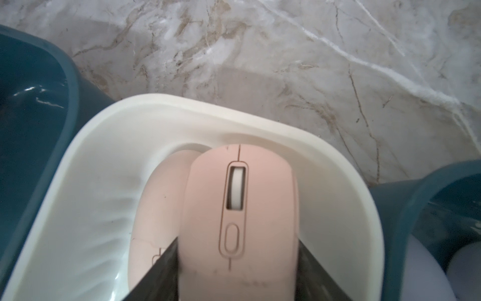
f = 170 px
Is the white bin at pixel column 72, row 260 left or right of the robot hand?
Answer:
left
